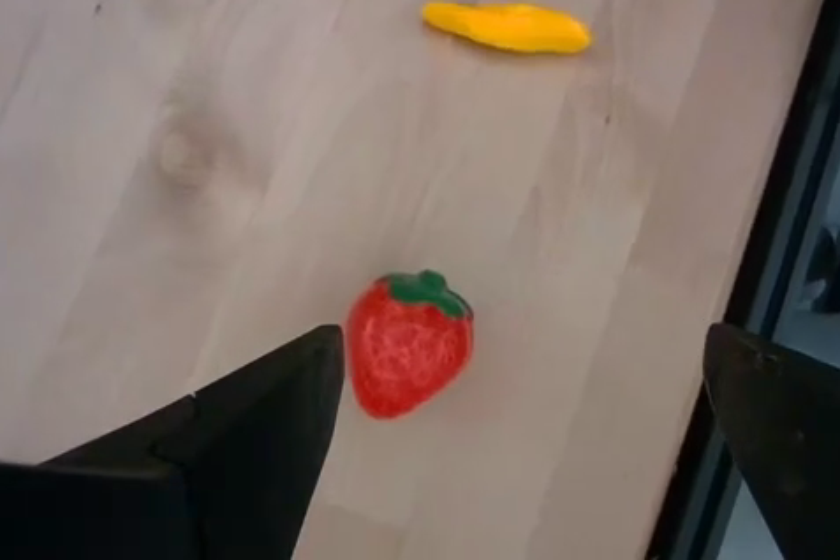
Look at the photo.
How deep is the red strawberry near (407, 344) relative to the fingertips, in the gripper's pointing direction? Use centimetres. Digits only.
5.7
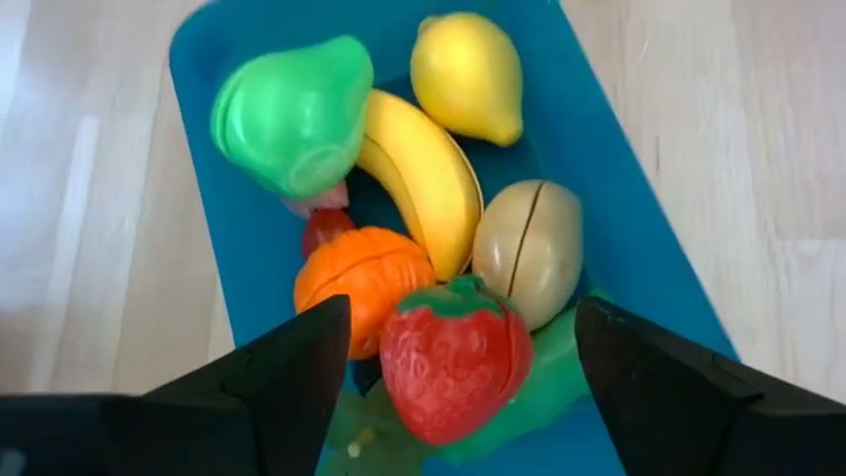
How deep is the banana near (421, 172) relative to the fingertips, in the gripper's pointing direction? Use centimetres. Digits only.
6.1
